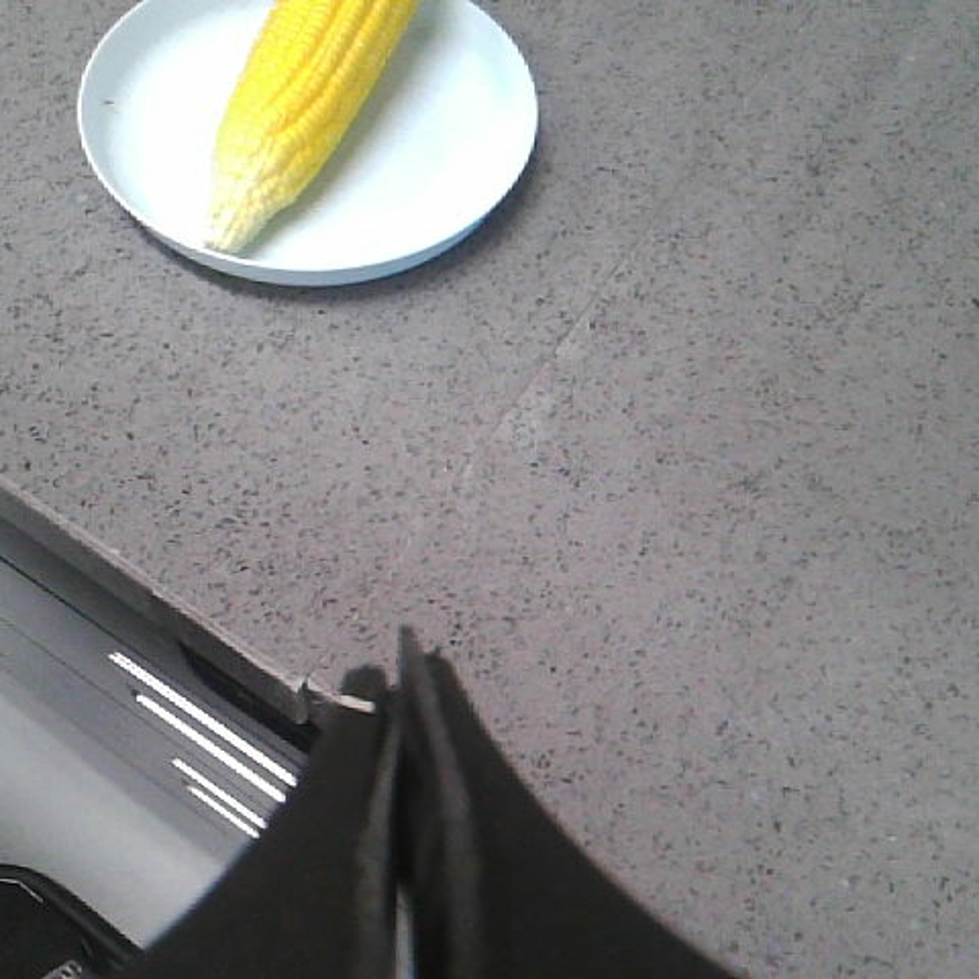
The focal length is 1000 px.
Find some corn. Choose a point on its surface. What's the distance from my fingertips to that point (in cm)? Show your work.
Where the fingertips would meet: at (410, 741), depth ~ 11.7 cm
Corn: at (321, 52), depth ~ 38.0 cm
Forward = object depth - fingertip depth = 38.0 - 11.7 = 26.3 cm
Right of the fingertips ~ -2.7 cm
Down from the fingertips ~ -18.8 cm
Distance = sqrt(forward**2 + right**2 + down**2) = sqrt(26.3**2 + (-2.7)**2 + (-18.8)**2) = 32.4 cm
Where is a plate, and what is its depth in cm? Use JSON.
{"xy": [439, 141], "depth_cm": 42.2}
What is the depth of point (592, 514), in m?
0.339
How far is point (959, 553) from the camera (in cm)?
33.7
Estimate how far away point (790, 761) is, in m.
0.300
